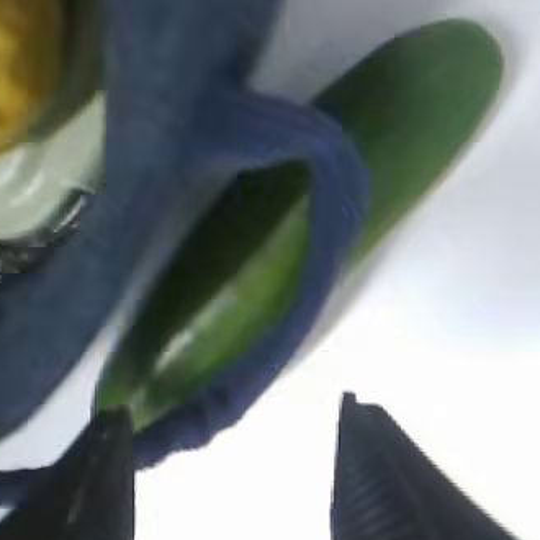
How far apart are the jaw tips and the cucumber at column 385, row 130?
A) 47 cm
B) 26 cm
C) 15 cm
D) 8 cm
Answer: C)
